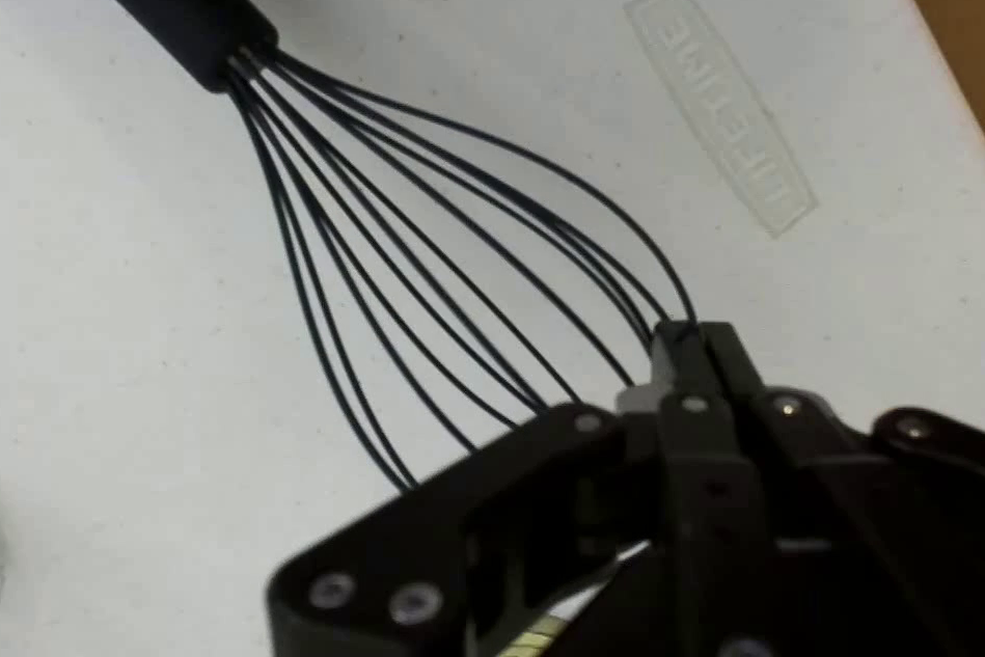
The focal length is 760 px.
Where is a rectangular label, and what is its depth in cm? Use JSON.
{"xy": [720, 106], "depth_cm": 21.2}
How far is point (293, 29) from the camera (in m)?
0.209
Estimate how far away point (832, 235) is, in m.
0.226
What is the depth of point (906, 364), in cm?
24.1
